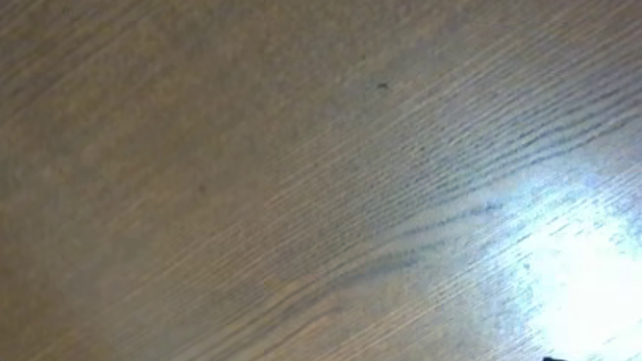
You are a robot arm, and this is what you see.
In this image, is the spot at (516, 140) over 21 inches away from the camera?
no
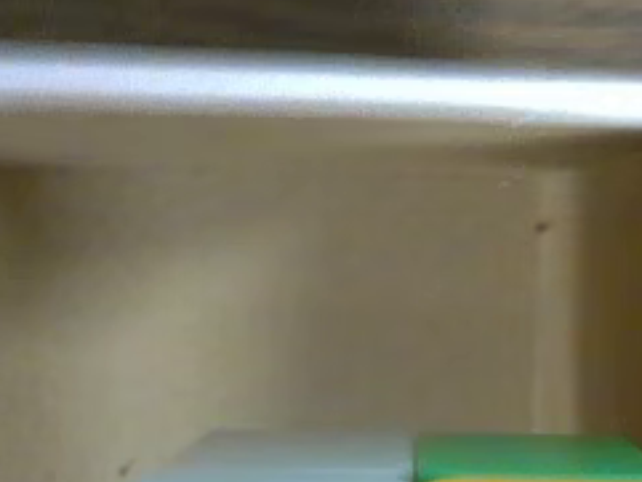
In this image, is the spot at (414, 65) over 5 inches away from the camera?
yes
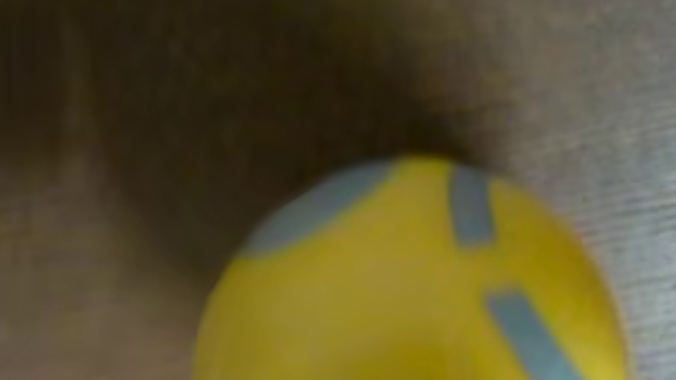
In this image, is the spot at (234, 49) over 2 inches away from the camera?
yes
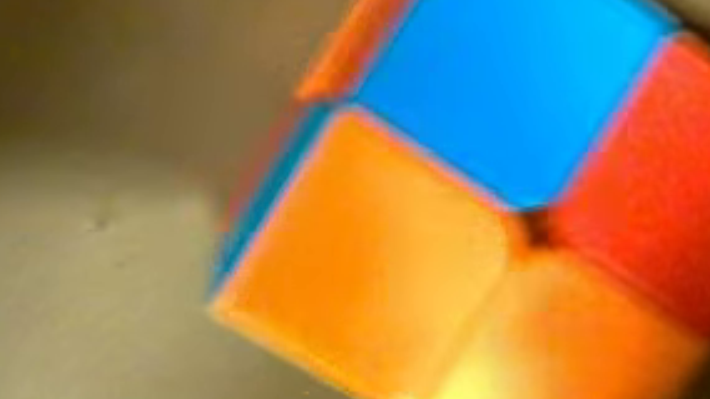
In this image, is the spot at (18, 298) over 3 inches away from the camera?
yes
